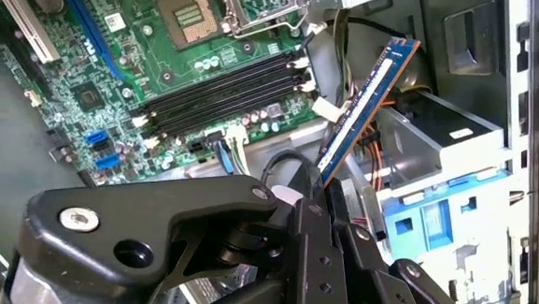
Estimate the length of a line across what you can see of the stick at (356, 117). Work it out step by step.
Physical size: about 6.1 cm
Endpoints: (321, 175), (406, 38)
Size in the image = sqrt((406 - 321)^2 + (175 - 38)^2) = 161 px
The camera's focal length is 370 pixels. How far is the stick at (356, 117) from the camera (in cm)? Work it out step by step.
Depth = focal length * physical size / size in the image = 370 * 6.1 / 161 = 14.0 cm
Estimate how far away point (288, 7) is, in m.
0.287
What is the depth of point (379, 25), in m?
0.326
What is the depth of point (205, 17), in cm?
30.3
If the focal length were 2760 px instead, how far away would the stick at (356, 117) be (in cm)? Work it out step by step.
Depth = focal length * physical size / size in the image = 2760 * 6.1 / 161 = 104.6 cm
